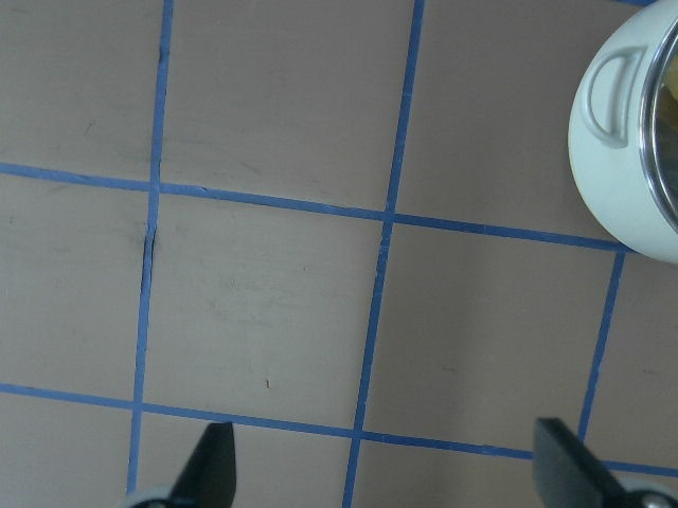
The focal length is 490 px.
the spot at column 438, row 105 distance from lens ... 48cm
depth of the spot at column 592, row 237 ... 50cm
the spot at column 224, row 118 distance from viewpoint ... 49cm
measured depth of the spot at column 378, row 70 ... 48cm
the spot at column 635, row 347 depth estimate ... 51cm
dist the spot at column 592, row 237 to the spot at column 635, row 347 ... 13cm
